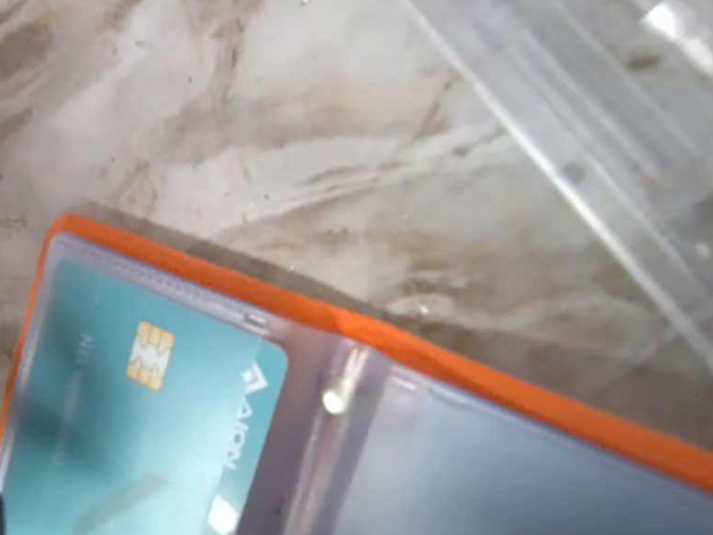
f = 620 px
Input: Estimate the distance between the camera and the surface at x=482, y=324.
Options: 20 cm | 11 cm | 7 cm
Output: 11 cm
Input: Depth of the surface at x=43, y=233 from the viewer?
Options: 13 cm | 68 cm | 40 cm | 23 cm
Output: 13 cm
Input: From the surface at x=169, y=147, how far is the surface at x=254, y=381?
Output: 5 cm
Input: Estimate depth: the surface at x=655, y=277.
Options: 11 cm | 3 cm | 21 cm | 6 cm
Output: 11 cm
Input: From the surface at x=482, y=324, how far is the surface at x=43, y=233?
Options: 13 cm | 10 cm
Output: 10 cm
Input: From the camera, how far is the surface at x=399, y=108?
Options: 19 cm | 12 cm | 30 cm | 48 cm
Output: 12 cm
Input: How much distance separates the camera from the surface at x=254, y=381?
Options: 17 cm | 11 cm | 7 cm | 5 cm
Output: 11 cm
